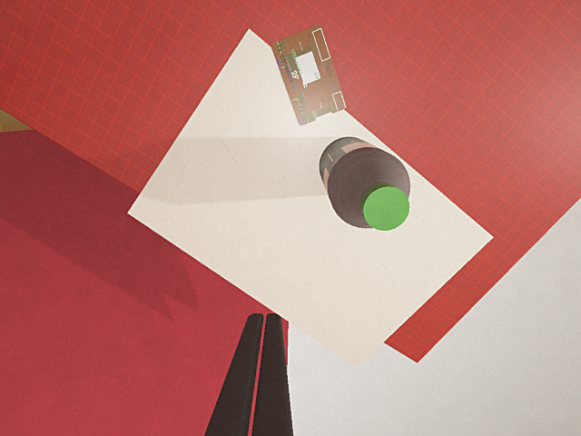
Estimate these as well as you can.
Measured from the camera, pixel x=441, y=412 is 154 cm away.
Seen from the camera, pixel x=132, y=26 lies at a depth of 34 cm.
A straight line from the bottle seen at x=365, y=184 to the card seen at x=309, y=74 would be 17 cm long.
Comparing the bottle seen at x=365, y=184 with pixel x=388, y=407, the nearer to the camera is the bottle seen at x=365, y=184.
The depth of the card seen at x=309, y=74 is 35 cm.
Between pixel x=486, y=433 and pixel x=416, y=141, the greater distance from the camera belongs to pixel x=486, y=433.
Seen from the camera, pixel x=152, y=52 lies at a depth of 35 cm.
